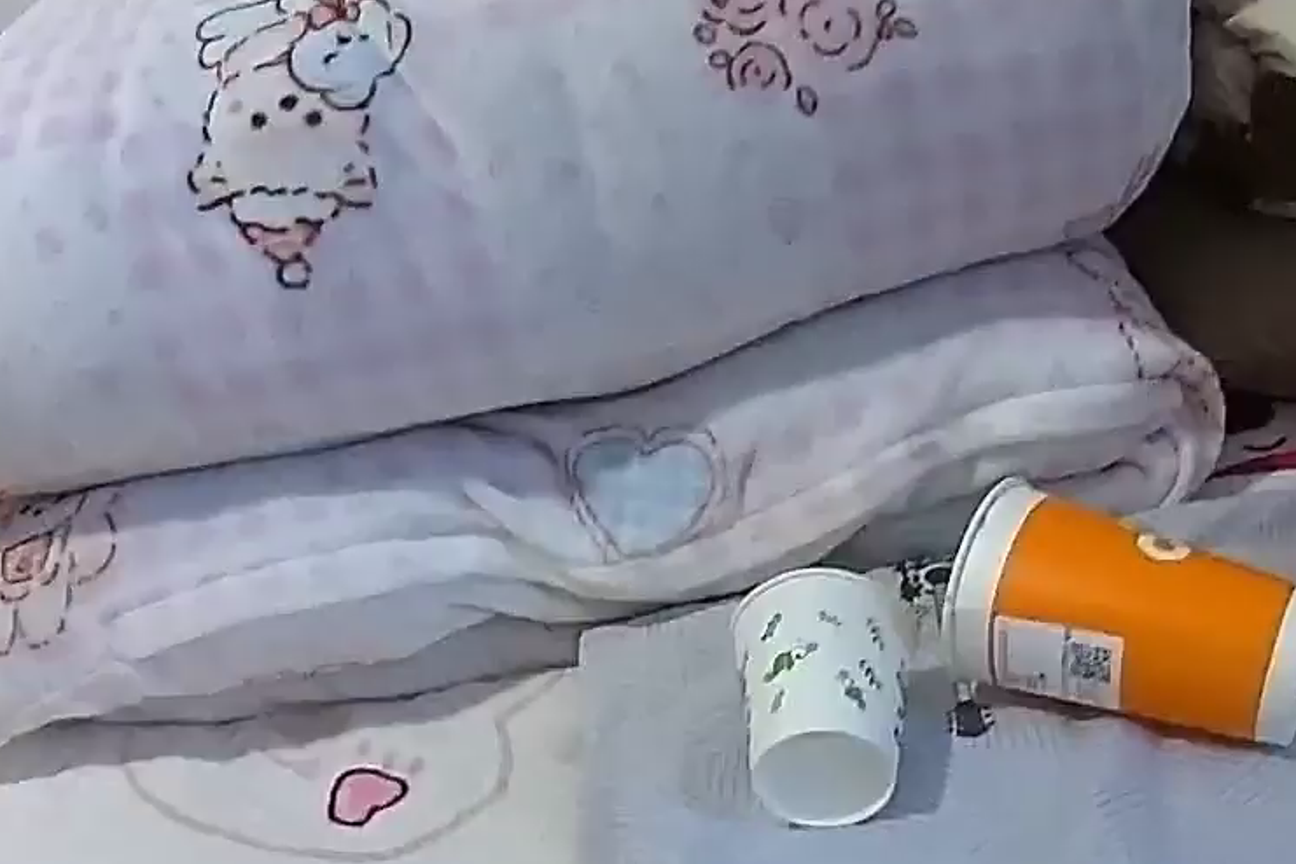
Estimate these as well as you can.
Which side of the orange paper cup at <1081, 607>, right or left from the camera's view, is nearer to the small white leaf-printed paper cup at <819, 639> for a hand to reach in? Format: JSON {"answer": "left"}
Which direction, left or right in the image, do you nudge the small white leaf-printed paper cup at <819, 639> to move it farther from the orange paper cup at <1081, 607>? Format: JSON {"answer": "left"}
